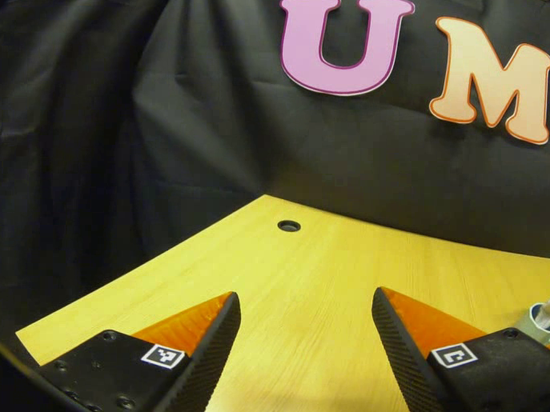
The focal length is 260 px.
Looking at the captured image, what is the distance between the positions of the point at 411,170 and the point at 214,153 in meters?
0.485

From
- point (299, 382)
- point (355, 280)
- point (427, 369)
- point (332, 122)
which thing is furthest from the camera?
point (332, 122)

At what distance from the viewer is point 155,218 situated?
2.609 feet

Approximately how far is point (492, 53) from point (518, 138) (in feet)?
0.769

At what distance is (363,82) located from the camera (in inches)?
18.11

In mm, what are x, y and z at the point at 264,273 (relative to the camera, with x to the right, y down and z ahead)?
(-19, 123, 401)

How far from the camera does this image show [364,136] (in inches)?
20.44

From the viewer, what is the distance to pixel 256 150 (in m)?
0.635

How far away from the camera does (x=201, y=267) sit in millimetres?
395

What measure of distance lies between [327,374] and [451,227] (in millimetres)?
506

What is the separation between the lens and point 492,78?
337mm

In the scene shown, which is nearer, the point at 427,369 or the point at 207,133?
the point at 427,369

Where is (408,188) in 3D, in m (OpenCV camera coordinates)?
(0.306, -0.043, 0.530)

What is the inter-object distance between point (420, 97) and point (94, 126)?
2.759 ft

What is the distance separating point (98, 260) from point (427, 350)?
3.047 feet

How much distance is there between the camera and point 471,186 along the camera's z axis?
18.24 inches

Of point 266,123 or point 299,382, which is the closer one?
point 299,382

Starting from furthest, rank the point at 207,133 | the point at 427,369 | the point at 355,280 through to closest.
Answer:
the point at 207,133 → the point at 355,280 → the point at 427,369

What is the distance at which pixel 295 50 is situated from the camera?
480mm

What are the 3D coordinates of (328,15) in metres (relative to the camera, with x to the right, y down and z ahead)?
(0.102, -0.481, 0.413)

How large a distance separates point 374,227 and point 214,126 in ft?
1.629

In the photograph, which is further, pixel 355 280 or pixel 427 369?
pixel 355 280

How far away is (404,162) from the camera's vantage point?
1.671ft
